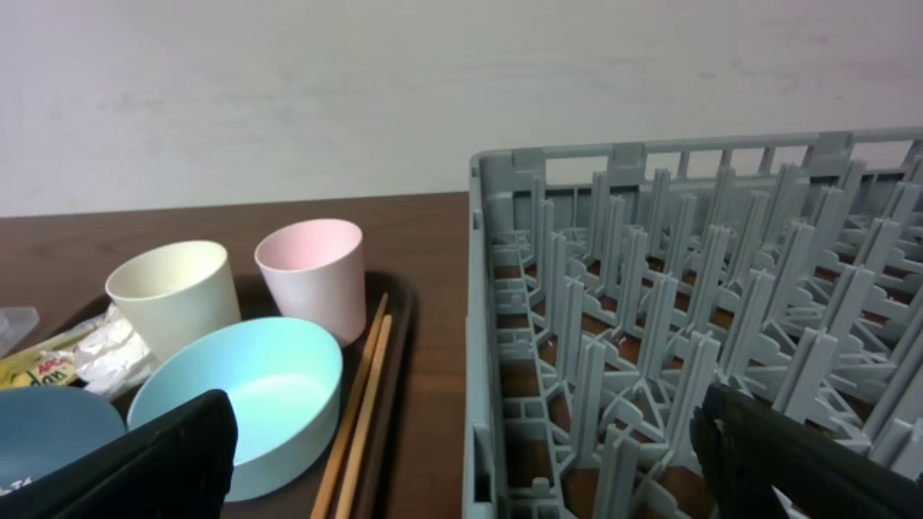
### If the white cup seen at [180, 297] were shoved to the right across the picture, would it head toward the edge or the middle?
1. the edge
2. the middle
2. the middle

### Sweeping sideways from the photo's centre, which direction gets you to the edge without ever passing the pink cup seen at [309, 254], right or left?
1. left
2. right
2. right

